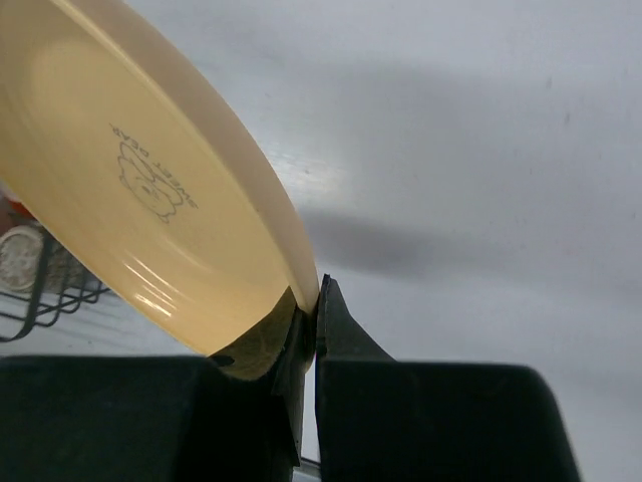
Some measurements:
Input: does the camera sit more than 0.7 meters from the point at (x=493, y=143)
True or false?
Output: false
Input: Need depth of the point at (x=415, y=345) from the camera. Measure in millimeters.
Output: 373 millimeters
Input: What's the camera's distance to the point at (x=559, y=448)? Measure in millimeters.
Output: 30 millimeters
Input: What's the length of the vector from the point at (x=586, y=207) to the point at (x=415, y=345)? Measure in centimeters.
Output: 19.8 centimeters
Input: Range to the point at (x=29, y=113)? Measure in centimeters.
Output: 16.6 centimeters
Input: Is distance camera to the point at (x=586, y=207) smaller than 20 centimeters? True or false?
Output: false
